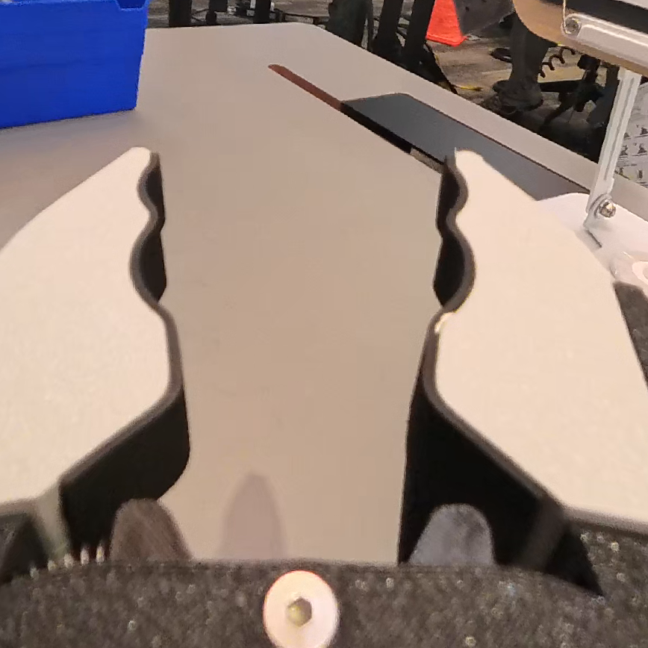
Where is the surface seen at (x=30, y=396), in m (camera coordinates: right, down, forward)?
(-0.035, 0.008, 0.073)

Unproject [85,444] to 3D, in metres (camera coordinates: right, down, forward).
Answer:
(-0.026, 0.012, 0.069)

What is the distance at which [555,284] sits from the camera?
9.2cm

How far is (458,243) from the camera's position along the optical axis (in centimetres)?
9.9

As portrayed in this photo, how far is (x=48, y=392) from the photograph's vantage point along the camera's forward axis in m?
0.074

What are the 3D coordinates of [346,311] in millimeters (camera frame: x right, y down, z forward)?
(12, -12, 358)

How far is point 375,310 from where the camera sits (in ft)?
1.195

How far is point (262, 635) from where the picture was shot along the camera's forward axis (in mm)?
54

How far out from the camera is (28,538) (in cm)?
6.4

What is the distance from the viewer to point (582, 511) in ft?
0.221

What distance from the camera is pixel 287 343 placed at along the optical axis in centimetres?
33.2

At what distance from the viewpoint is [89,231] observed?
0.317 feet
